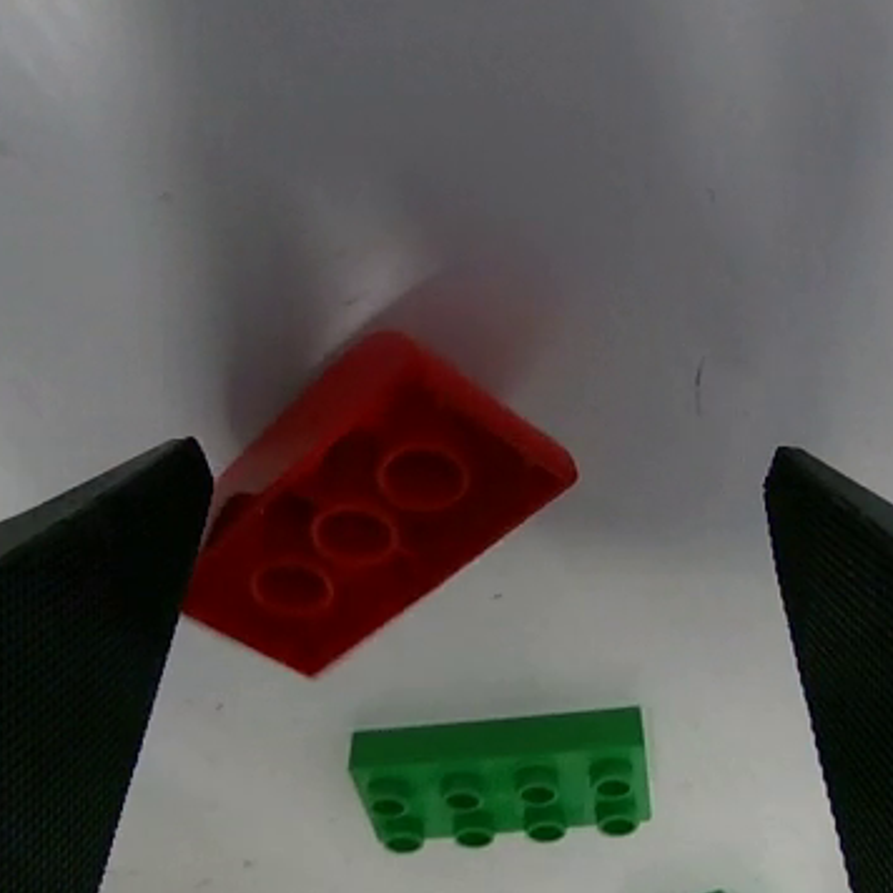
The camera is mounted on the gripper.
(1) Are my finger tips less than 1.9 inches off from the green brick seen at 500,776?
1. Yes
2. No
Solution: 2. No
(2) How far off is the red brick seen at 380,500 from the hand's fingertips? [inches]
Solution: 0.8 inches
